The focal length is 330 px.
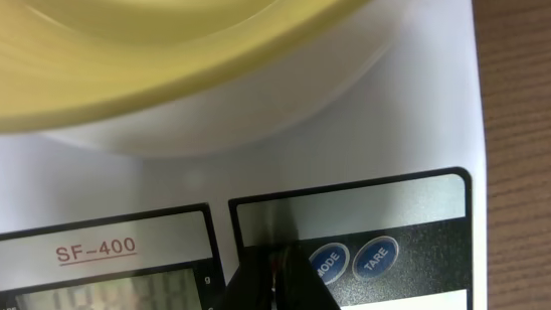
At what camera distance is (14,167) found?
0.088 m

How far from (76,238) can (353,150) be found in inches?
3.20

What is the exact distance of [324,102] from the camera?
87 mm

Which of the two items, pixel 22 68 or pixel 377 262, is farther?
pixel 377 262

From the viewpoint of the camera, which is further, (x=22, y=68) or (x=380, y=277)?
(x=380, y=277)

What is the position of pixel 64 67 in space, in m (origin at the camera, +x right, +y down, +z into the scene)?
(-0.050, -0.021, 0.076)

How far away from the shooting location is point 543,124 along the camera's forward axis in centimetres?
11.2

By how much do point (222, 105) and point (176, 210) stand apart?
0.032 meters

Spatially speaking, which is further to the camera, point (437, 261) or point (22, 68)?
point (437, 261)

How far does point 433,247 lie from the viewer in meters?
0.096

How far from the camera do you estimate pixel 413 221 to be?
0.094 metres

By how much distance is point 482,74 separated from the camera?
0.360ft

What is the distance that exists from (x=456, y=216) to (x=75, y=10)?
115mm

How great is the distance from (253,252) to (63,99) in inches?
2.41

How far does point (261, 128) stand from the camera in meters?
0.087

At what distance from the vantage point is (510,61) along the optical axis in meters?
0.109

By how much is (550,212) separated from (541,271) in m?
0.021

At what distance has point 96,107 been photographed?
3.03 inches

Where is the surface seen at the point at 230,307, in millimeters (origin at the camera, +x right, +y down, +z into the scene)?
(-9, 29, 63)

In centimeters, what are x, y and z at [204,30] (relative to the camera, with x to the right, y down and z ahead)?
(-1.8, -3.1, 8.2)

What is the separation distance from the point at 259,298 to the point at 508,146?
0.323 feet
